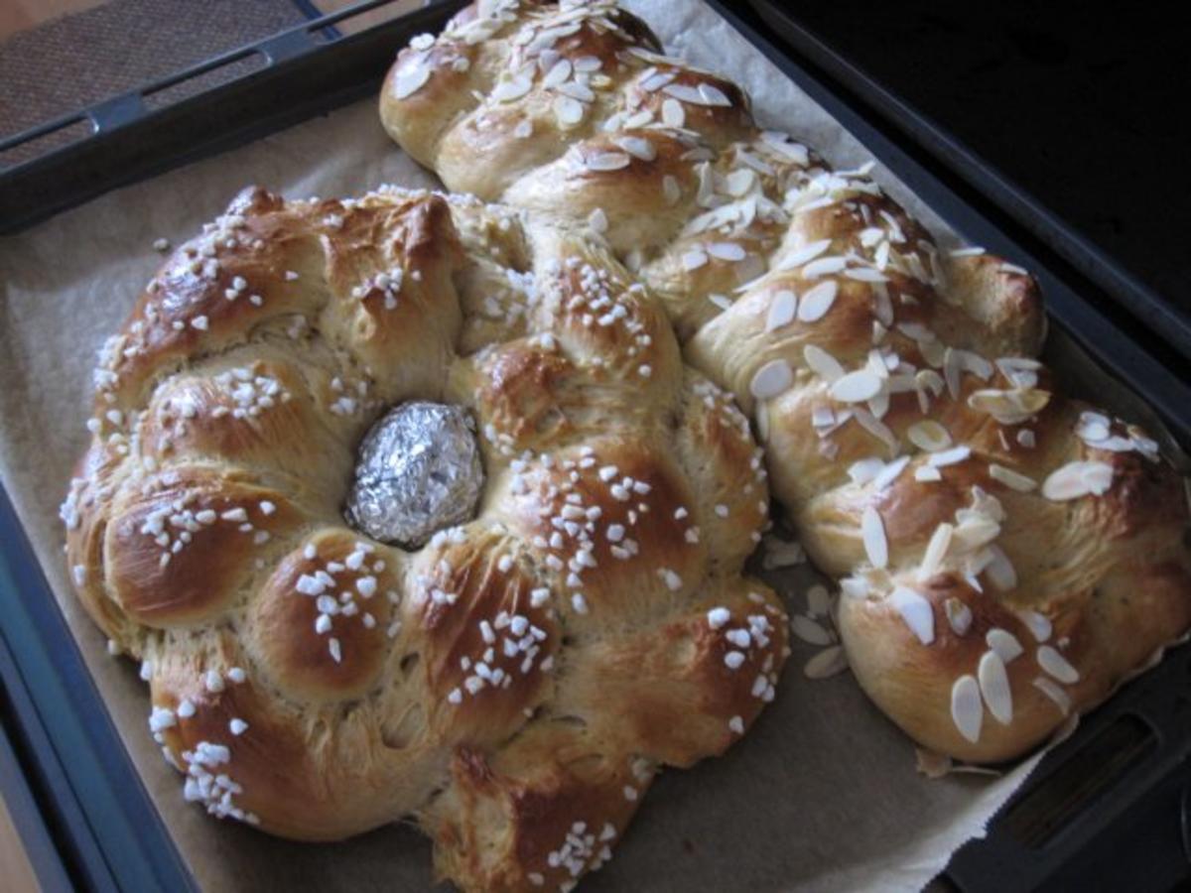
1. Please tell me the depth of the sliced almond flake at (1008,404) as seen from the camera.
Approx. 58.3 cm
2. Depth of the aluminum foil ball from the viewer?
Approx. 56.5 cm
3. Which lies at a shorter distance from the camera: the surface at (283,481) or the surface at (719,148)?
The surface at (283,481)
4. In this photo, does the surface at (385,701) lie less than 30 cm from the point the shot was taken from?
No
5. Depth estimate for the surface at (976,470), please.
Approx. 57.2 cm
